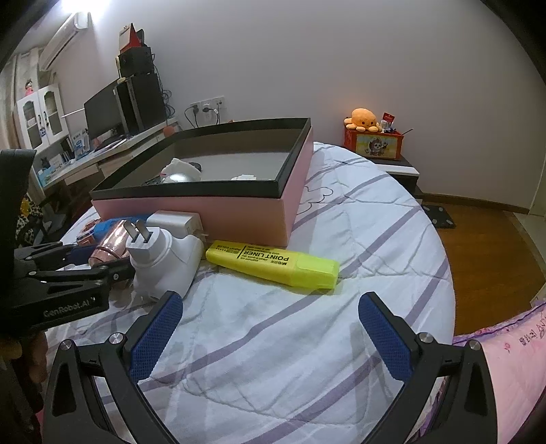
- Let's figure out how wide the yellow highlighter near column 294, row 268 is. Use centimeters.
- Roughly 2.4 cm.
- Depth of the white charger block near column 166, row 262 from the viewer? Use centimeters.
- 12.9 cm from the camera.
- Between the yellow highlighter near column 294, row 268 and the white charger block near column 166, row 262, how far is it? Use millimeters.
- That's roughly 87 mm.
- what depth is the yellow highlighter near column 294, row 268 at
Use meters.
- The camera is 0.136 m from the yellow highlighter near column 294, row 268.
